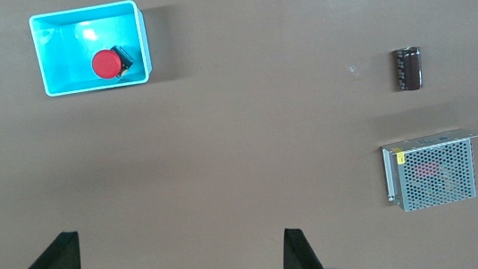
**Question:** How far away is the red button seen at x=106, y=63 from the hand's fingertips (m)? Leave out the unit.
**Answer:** 0.339

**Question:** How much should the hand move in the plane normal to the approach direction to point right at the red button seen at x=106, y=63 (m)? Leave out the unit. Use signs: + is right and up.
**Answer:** -0.121, 0.095

